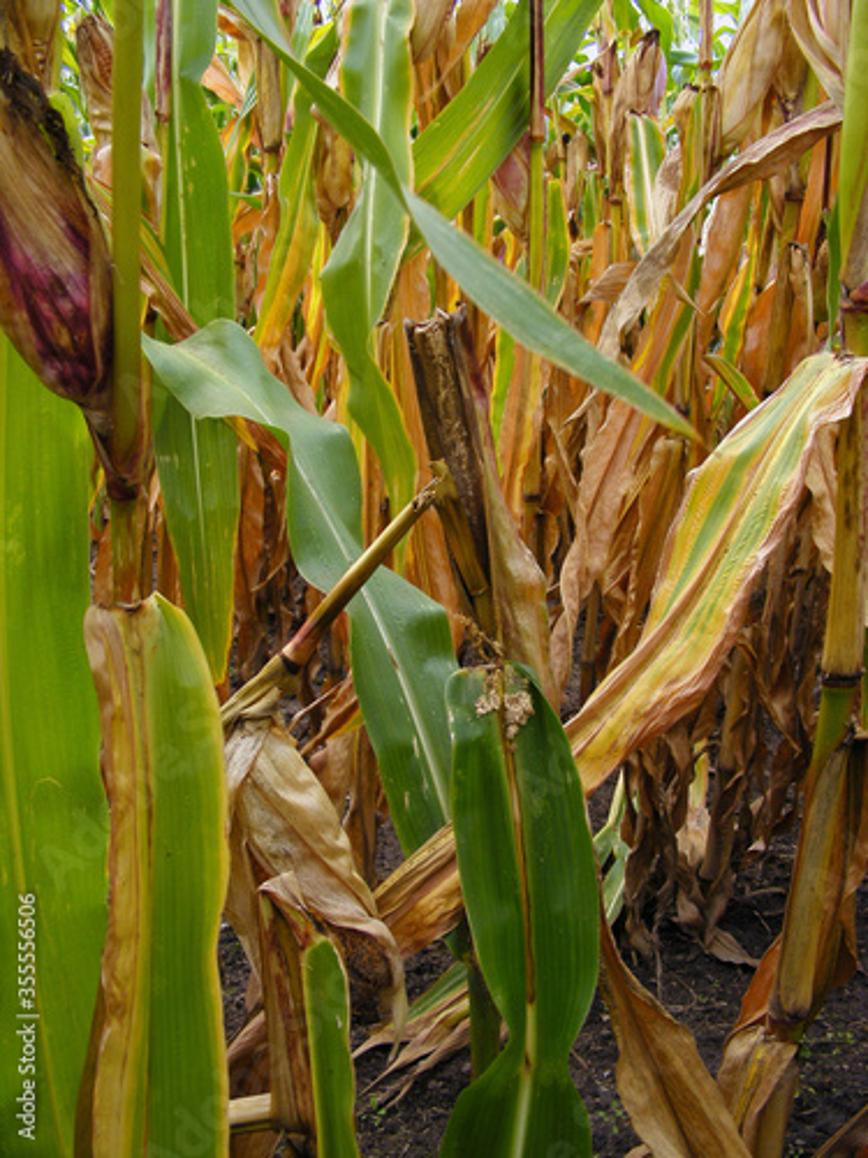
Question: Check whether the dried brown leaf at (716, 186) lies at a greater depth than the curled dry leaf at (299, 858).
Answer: yes

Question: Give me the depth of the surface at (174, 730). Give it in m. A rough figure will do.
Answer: 1.00 meters

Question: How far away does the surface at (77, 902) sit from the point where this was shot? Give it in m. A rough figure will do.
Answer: 1.09 meters

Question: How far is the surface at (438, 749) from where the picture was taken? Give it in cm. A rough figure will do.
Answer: 128 centimeters

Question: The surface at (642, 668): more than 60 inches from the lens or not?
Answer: no

